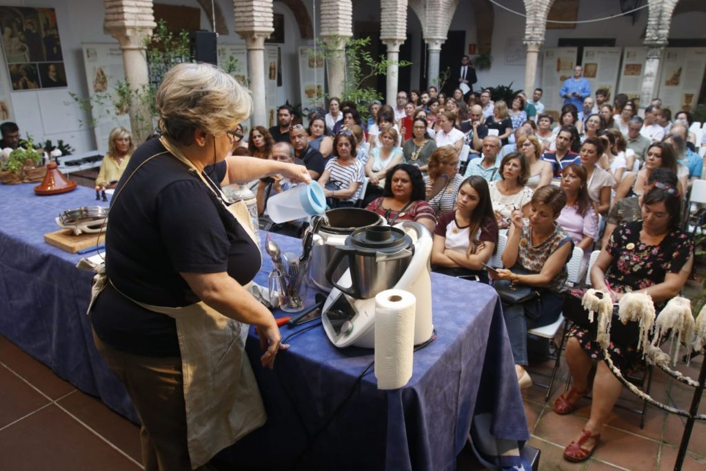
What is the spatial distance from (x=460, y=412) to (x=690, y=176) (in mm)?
5419

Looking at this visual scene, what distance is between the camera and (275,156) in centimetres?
502

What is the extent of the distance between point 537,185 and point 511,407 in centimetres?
341

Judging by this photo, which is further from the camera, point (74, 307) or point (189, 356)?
point (74, 307)

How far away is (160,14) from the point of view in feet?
33.5

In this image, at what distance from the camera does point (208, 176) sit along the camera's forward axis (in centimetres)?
173

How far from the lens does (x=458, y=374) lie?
1947 millimetres

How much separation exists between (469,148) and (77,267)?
6.54m

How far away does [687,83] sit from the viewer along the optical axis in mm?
14438

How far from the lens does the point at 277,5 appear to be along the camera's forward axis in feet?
42.4

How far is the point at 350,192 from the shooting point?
200 inches

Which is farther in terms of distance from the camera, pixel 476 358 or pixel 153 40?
pixel 153 40

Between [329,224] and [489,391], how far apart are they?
1.01 metres

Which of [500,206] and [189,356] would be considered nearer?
[189,356]

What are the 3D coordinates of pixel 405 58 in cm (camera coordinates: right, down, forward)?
(189, -633, 1864)

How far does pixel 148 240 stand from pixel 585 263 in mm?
3350

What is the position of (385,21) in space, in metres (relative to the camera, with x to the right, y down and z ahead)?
(0.77, -5.00, 12.16)

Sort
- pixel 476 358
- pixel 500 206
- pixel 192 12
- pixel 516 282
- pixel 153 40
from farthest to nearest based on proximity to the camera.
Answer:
pixel 192 12 → pixel 153 40 → pixel 500 206 → pixel 516 282 → pixel 476 358

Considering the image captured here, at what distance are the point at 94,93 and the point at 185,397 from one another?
28.6 feet

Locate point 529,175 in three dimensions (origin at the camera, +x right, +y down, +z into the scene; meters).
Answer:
(1.54, -0.52, 4.54)

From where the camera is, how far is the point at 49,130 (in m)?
8.61

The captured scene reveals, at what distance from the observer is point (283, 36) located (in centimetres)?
1334

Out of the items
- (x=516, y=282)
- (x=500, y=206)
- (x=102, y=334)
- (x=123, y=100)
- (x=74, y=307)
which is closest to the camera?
(x=102, y=334)
